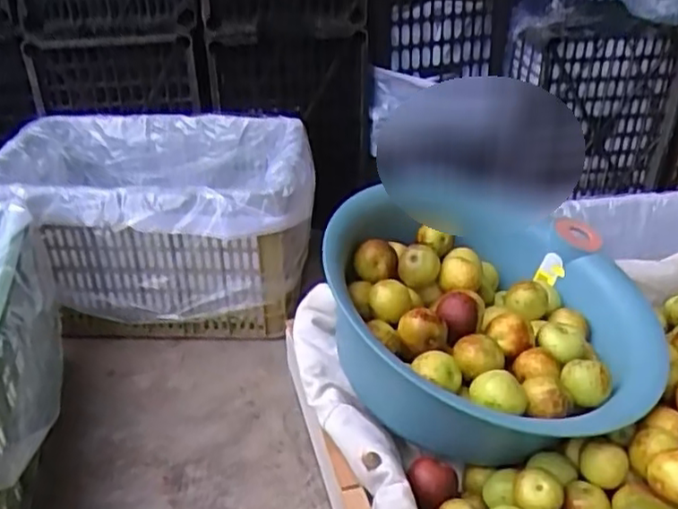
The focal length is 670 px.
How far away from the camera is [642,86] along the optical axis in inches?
54.04

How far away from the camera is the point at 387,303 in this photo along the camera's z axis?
1.651ft

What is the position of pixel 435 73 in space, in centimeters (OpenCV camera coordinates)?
(20.9, -39.1, 143.7)

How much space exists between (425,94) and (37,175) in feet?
2.664

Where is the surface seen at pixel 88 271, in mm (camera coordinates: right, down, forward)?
(-440, 31, 1172)

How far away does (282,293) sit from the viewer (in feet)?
3.884

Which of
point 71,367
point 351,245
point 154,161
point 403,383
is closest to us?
point 403,383

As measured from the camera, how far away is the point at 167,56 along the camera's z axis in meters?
1.375

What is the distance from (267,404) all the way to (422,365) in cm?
68.6

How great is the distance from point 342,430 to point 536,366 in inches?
5.84

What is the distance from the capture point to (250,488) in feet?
3.276

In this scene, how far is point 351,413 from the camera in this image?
0.491 m

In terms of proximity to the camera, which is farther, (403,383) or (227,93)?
(227,93)

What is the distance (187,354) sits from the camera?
48.70 inches

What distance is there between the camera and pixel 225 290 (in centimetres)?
119.5

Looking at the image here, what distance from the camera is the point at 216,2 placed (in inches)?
53.47

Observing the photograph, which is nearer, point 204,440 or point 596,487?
point 596,487

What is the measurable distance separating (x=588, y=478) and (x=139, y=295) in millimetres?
896

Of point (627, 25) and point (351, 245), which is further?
point (627, 25)

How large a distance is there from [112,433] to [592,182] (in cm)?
114.7

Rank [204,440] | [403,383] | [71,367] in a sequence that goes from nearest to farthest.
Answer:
[403,383]
[204,440]
[71,367]

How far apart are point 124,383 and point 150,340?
0.111m

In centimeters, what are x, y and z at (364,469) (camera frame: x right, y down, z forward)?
(1.8, 14.6, 45.2)
